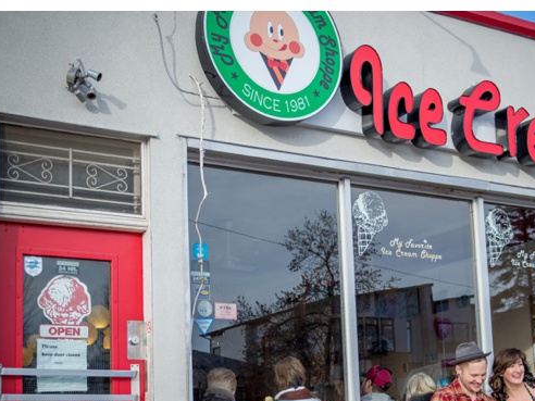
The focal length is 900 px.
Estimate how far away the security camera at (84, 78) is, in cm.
602.0
